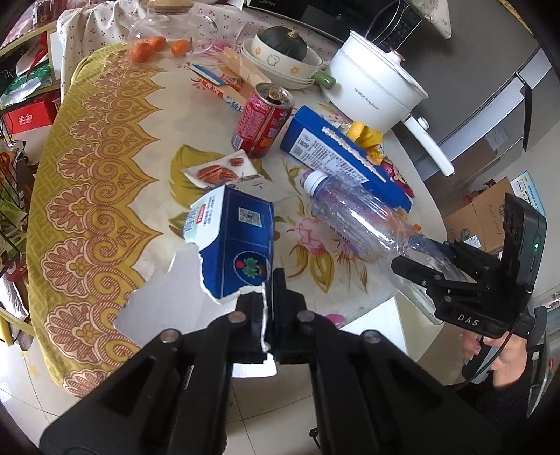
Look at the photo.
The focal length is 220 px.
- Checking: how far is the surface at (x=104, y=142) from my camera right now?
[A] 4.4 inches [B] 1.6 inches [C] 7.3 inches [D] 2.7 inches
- C
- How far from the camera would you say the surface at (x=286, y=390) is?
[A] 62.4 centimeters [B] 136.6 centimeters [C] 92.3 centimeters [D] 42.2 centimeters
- D
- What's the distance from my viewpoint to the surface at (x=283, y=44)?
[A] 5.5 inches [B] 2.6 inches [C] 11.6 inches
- C
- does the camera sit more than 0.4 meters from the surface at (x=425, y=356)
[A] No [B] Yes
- B
